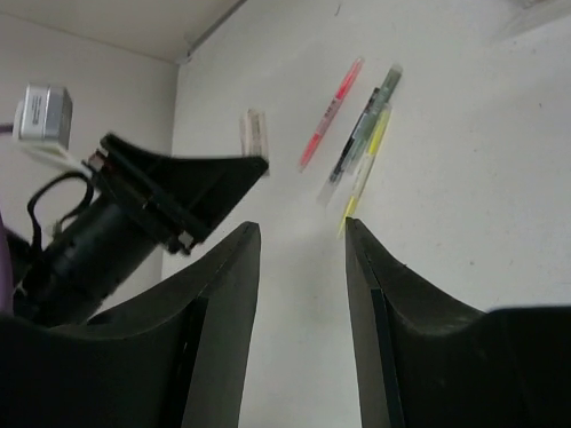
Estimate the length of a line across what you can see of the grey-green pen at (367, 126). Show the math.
Actual span: about 11.7 cm
Opposite edges: (347, 167), (398, 66)
Span in pixels = sqrt((398 - 347)^2 + (167 - 66)^2) = 113 px
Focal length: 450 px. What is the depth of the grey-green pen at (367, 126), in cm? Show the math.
Distance from the camera = focal length * actual span / span in pixels = 450 * 11.7 / 113 = 46.6 cm
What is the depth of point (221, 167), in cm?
36.0
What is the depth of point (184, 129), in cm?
88.0
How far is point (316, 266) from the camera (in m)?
0.503
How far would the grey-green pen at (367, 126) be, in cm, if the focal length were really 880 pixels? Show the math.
Distance from the camera = focal length * actual span / span in pixels = 880 * 11.7 / 113 = 91.1 cm
